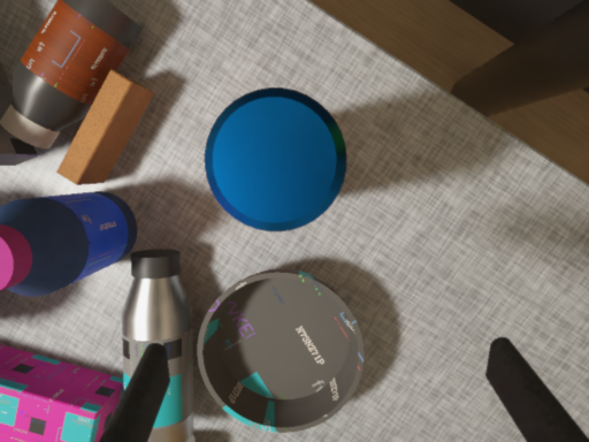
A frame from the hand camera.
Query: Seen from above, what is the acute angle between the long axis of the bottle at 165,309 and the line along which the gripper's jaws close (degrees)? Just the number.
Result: 89
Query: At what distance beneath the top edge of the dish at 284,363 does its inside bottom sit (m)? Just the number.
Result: 0.027
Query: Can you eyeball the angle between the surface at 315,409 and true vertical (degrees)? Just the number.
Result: 8
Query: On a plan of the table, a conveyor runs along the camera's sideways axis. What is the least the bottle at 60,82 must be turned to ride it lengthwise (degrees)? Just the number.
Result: 53
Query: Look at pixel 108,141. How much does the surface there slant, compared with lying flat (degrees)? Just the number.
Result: 90
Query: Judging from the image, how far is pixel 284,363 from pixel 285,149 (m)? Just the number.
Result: 0.187
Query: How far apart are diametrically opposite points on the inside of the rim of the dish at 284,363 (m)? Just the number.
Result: 0.096
